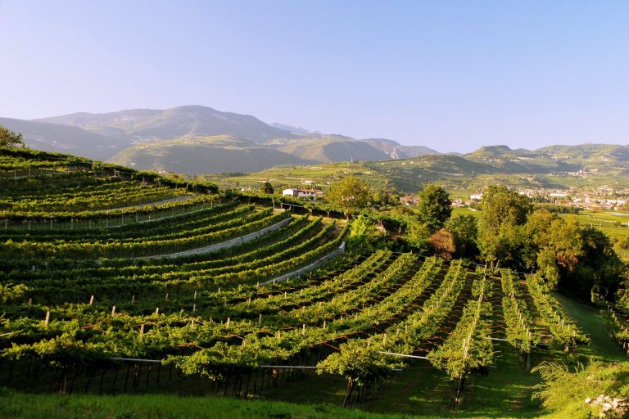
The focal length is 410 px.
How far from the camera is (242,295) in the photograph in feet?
88.8

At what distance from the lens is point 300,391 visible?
55.7ft

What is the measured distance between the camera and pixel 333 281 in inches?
1368

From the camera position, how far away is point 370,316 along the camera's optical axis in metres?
25.2

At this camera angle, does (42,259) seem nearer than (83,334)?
No

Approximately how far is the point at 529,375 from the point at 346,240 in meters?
30.0

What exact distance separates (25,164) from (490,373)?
5239cm

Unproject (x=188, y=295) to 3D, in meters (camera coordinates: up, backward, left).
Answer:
(-5.57, -26.42, 8.11)

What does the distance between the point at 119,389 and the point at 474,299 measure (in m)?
30.0

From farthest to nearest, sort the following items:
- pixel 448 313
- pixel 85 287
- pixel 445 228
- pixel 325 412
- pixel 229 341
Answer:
pixel 445 228 → pixel 448 313 → pixel 85 287 → pixel 229 341 → pixel 325 412

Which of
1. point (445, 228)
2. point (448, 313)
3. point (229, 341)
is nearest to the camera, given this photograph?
point (229, 341)

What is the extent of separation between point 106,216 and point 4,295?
19687 mm

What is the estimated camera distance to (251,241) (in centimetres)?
4228

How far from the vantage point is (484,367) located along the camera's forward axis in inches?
760

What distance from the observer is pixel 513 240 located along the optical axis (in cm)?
5338

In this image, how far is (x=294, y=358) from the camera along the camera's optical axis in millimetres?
17953

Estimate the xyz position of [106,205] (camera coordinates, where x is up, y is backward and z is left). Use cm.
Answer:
(38, -4181, 2119)

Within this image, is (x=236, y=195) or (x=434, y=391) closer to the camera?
(x=434, y=391)

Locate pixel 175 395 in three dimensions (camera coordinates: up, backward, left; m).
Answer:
(-6.04, -13.27, 4.50)

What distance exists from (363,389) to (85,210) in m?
33.8

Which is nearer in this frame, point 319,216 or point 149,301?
point 149,301

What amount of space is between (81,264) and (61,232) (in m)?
7.16

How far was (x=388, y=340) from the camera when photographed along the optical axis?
20406mm
